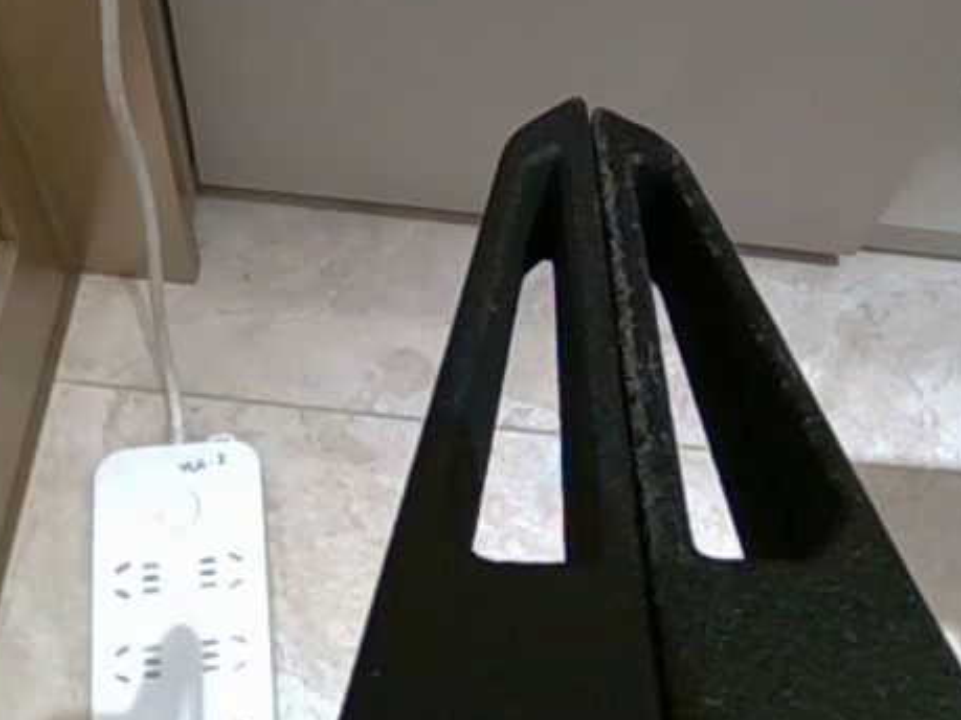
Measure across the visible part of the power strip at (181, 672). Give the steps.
Actual span: about 9.2 cm
Edge pixels: (91, 672), (273, 672)
Apparent span = 273 - 91 = 182 px
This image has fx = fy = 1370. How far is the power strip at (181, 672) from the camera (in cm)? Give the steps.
Depth = focal length * actual span / apparent span = 1370 * 9.2 / 182 = 69.3 cm
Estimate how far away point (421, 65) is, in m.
0.704
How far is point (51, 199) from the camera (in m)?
0.745
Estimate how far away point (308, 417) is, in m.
0.789
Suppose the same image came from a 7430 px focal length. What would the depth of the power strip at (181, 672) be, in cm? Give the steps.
Depth = focal length * actual span / apparent span = 7430 * 9.2 / 182 = 375.6 cm
